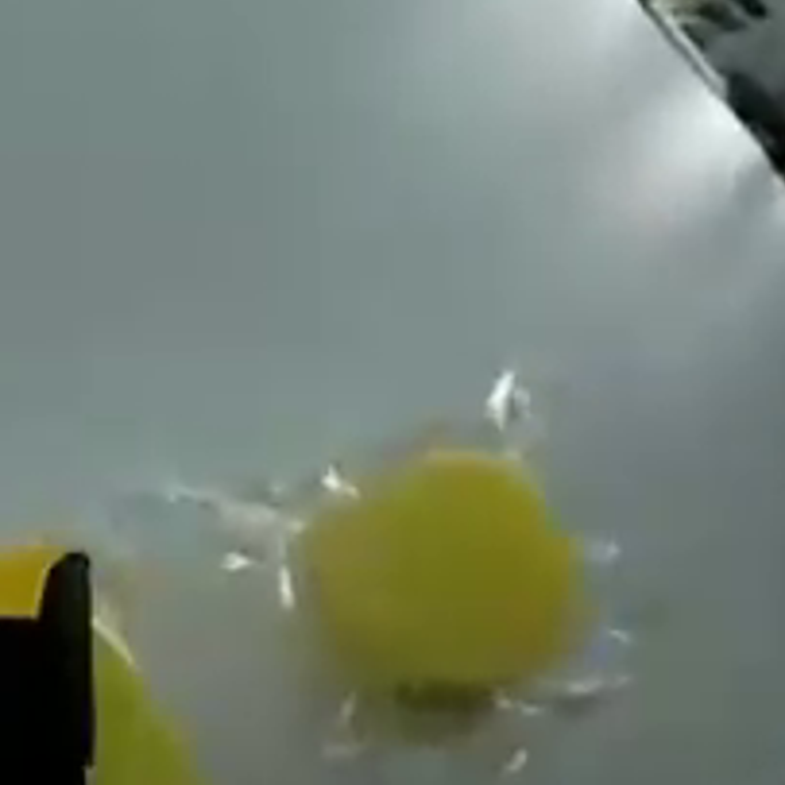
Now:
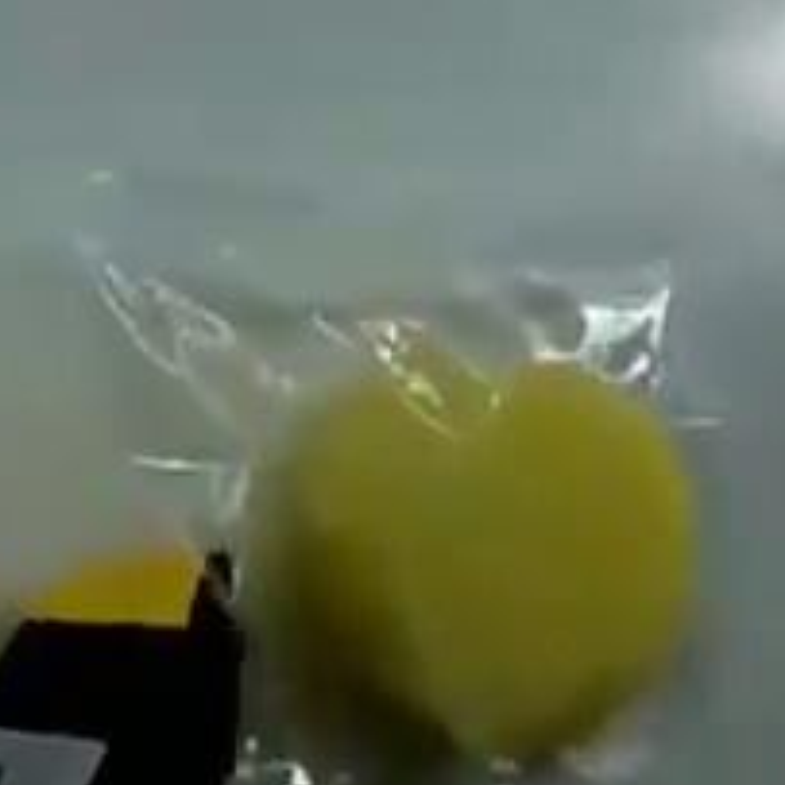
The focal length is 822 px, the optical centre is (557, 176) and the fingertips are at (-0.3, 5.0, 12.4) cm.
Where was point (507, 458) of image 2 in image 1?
[413, 514]
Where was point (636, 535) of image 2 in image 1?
[517, 533]
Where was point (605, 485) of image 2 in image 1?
[484, 508]
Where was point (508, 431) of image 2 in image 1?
[408, 496]
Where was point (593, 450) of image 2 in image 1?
[469, 488]
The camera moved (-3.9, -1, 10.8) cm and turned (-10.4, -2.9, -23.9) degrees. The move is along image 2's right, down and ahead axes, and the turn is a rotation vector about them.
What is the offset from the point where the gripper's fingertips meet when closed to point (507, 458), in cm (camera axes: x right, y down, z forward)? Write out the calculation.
Match in image 1: (413, 514)
Lens distortion: too large to triangulate
Depth ≈ 12.8 cm
Right of the camera ≈ -0.8 cm
Down from the camera ≈ 4.6 cm
From the fingertips = (right, down, depth) - fingertips = (-0.8, 4.6, 12.8) - (-0.3, 5.0, 12.4) = (-0.5, -0.4, 0.4) cm
If I closed now, would that point be between the fingertips? yes
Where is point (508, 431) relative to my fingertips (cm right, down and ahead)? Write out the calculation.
Match in image 1: (408, 496)
Lens distortion: too large to triangulate
Depth ≈ 13.0 cm
Right of the camera ≈ -0.8 cm
Down from the camera ≈ 4.2 cm
From the fingertips = (right, down, depth) - fingertips = (-0.8, 4.2, 13.0) - (-0.3, 5.0, 12.4) = (-0.5, -0.8, 0.6) cm
If I closed now, would that point be between the fingertips? maybe
